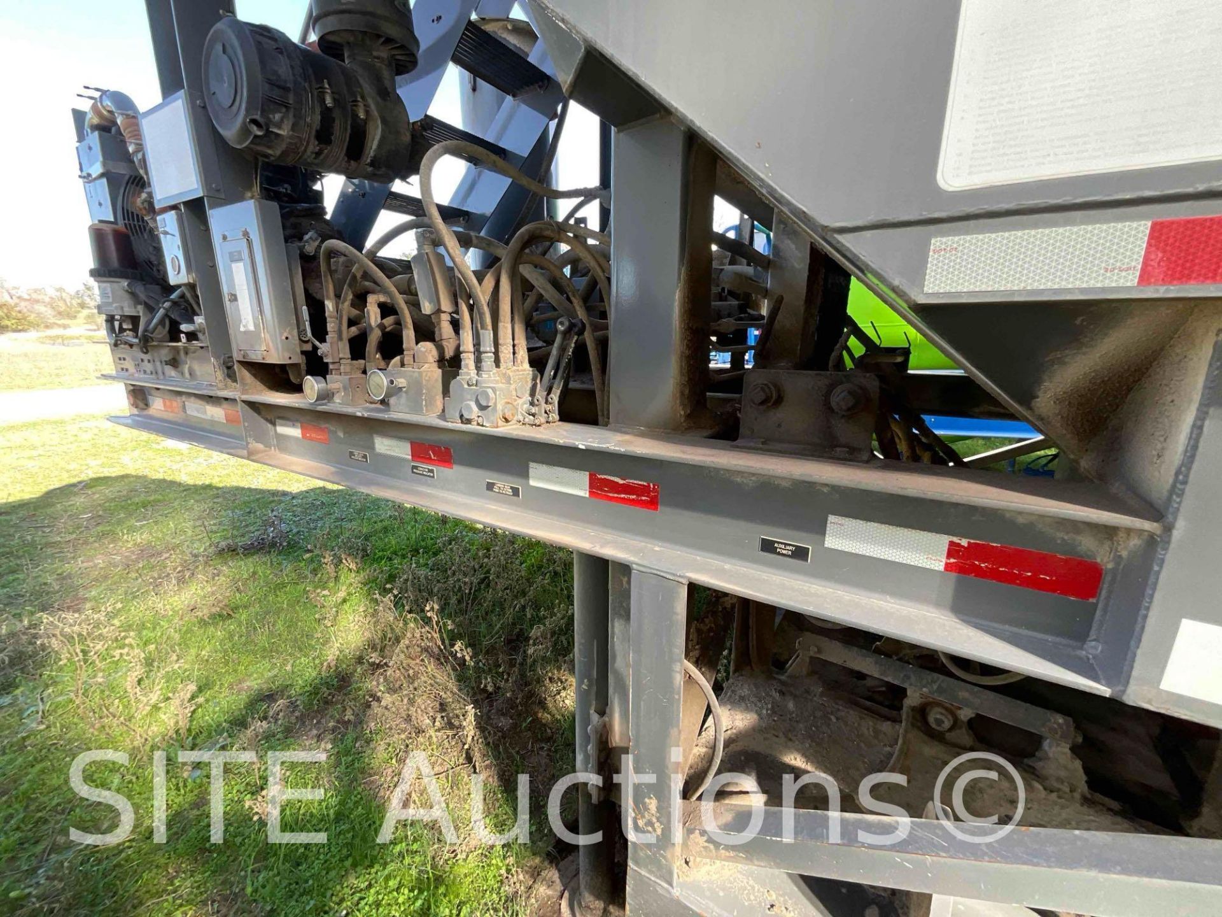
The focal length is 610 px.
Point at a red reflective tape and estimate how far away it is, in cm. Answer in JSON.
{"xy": [1025, 568], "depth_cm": 54.8}
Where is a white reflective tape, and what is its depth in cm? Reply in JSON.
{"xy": [1038, 260], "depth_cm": 45.1}
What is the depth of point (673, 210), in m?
0.694
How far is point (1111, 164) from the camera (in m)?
0.420
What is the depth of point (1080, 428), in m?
0.568
